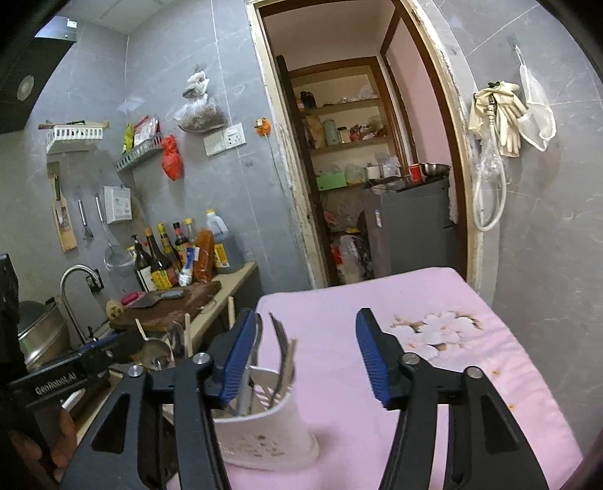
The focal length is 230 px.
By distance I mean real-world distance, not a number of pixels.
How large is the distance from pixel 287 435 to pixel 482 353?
0.290 meters

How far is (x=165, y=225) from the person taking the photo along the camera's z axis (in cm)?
91.7

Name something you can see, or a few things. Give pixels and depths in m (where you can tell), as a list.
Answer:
- grey tiled wall (547,245)
- holder (271,434): 0.151 m

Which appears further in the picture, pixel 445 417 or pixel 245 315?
pixel 445 417

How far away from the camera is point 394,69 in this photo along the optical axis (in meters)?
1.318

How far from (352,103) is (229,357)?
2.218 metres

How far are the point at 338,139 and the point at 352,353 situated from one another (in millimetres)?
1936

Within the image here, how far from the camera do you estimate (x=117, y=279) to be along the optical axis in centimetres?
72.1

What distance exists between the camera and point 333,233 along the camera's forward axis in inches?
75.75

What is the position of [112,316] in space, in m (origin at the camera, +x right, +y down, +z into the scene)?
(-0.684, 0.221, 0.602)

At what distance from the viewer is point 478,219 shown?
0.728 m

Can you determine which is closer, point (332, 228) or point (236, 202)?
point (236, 202)

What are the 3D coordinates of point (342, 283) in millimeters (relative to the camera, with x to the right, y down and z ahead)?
(312, 230, 1833)

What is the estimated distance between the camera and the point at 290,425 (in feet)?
0.517

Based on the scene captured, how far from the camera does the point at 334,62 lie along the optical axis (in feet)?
5.091

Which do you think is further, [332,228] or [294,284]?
[332,228]

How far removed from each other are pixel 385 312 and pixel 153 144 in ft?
3.288

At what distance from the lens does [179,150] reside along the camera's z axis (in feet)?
2.627
